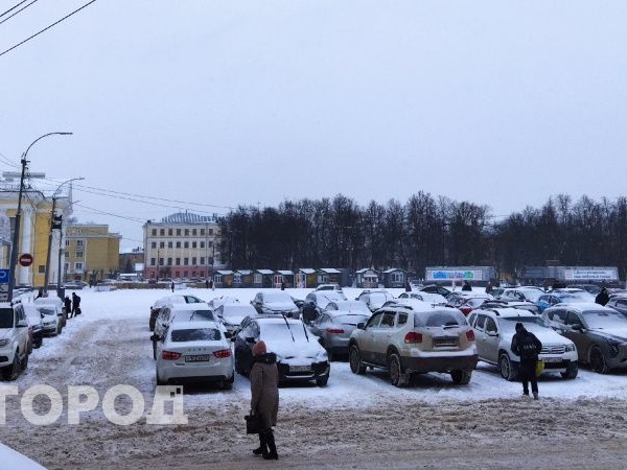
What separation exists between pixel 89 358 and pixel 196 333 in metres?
7.05

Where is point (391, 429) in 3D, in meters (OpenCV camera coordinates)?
(1.18, 2.94, 9.60)

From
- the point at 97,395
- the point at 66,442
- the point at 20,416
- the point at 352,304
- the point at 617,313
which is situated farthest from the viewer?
the point at 352,304

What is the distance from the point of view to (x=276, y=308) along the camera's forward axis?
30019 mm

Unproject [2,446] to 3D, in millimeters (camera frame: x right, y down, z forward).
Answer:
(-1591, 1084, 3274)

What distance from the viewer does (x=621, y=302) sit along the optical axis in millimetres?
26373

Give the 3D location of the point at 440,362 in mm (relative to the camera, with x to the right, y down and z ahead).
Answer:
(2734, 2756, 13669)

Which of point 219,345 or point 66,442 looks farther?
point 219,345

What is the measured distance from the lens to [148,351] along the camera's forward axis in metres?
21.7

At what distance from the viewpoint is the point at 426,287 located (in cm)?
5001

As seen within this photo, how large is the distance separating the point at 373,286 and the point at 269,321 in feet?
207

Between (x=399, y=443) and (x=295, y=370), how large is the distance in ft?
17.8

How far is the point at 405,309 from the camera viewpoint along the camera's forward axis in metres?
14.7

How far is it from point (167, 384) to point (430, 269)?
6135 centimetres

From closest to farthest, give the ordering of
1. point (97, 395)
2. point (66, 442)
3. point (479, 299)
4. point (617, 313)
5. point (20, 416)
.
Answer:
point (66, 442) → point (20, 416) → point (97, 395) → point (617, 313) → point (479, 299)

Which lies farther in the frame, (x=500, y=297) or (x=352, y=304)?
(x=500, y=297)

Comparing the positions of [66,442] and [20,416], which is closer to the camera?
[66,442]

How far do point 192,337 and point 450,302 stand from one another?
76.4 ft

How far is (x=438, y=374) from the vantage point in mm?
16250

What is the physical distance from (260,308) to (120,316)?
42.8ft

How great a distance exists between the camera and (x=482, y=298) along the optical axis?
32.4 meters

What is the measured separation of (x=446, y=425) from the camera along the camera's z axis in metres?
9.82

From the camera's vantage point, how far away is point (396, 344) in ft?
46.9
